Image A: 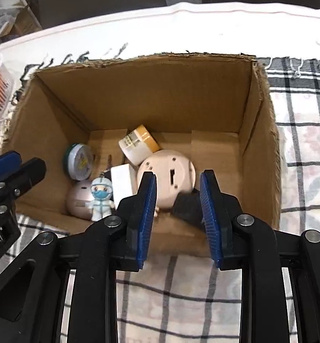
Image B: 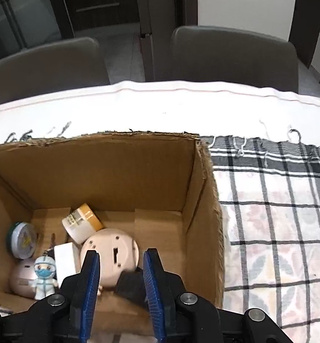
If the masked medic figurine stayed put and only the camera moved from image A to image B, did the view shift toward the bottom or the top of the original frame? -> the top
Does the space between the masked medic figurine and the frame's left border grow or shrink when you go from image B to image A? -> grow
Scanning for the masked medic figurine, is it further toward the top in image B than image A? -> no
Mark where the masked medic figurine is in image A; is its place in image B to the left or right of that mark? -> left
